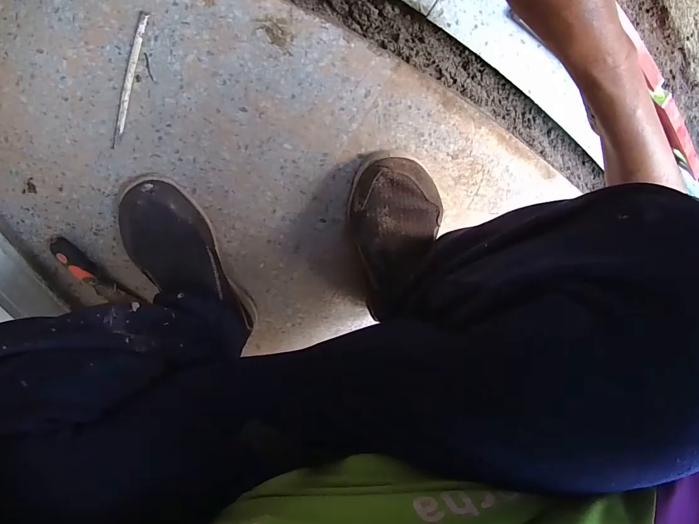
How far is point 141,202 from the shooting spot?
34.8 centimetres

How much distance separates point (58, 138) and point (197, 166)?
160 millimetres

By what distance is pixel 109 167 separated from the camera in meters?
0.34

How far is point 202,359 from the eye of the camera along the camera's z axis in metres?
0.36

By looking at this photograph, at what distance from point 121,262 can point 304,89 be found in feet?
1.03

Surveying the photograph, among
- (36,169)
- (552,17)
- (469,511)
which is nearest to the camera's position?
(552,17)

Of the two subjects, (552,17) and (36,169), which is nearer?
(552,17)

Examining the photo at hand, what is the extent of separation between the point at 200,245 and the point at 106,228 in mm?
135

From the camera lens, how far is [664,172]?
0.656ft

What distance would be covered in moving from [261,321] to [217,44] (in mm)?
395

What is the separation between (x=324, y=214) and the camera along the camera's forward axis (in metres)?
0.46

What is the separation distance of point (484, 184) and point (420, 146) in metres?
0.12

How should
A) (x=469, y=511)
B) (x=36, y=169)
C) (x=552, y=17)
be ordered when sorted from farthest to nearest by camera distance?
(x=36, y=169) > (x=469, y=511) > (x=552, y=17)

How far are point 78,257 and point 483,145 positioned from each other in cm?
51.8

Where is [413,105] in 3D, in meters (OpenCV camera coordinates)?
(0.068, -0.163, 0.381)

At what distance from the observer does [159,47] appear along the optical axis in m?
0.28

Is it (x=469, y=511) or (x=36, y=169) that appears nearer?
(x=469, y=511)

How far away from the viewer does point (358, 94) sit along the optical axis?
0.36 metres

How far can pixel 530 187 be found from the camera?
1.611ft

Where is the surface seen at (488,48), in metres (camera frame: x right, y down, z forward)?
(0.155, -0.231, 0.358)

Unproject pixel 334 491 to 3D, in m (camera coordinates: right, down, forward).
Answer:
(-0.008, 0.150, 0.221)

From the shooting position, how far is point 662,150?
196 millimetres
